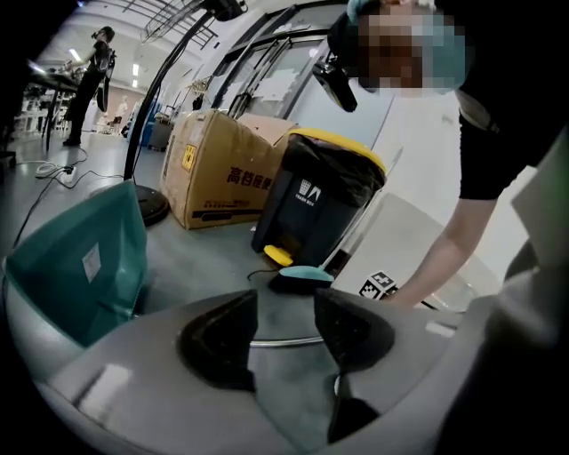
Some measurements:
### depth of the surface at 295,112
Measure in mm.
~1120 millimeters

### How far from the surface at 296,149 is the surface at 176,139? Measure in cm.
~56.4 centimeters

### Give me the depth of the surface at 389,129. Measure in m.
~0.531 meters

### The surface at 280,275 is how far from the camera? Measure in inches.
~16.7 inches

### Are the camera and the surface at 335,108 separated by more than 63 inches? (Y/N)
N

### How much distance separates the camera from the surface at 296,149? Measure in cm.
~42.1 centimeters

